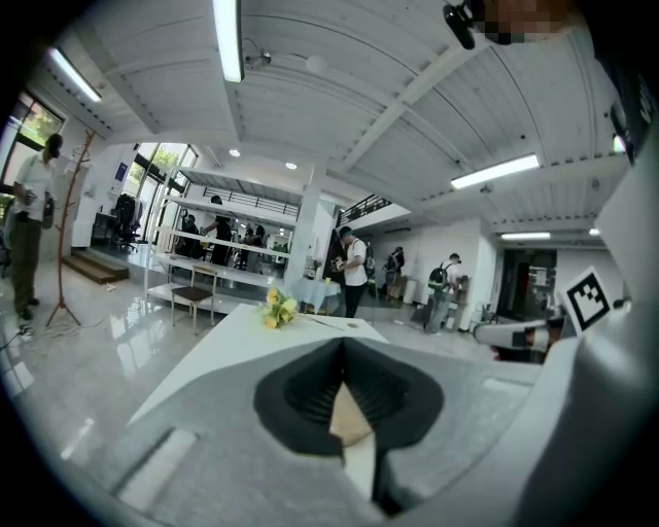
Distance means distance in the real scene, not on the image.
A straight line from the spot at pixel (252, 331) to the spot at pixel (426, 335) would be 3.21 m long.
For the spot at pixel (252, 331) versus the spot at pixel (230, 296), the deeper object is the spot at pixel (230, 296).
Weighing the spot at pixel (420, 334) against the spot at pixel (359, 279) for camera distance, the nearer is the spot at pixel (359, 279).
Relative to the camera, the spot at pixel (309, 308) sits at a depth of 2.09 m.
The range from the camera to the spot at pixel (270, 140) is 2.05 m.
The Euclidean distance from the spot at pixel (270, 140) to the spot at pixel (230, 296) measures 2.59 m.
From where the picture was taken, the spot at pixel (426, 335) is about 2.59 m away.
